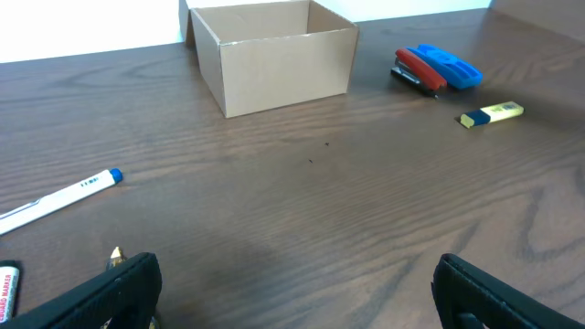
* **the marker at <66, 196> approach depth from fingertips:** 157 millimetres
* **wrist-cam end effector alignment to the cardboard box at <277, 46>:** 20 millimetres left, then 44 millimetres up
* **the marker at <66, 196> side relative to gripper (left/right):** Left
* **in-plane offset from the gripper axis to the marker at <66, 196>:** 209 millimetres left, then 72 millimetres down
